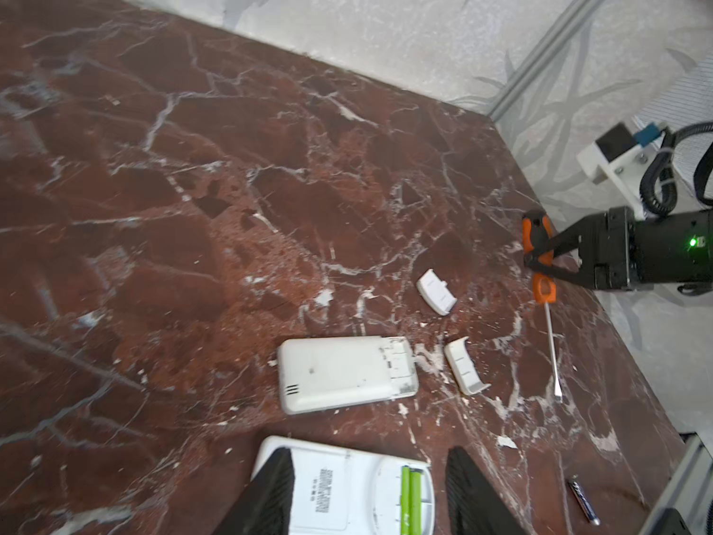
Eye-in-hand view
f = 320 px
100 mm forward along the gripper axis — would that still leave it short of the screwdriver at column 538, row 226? yes
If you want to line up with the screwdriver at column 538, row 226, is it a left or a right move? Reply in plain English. Horizontally, the screwdriver at column 538, row 226 is offset from the gripper to the right.
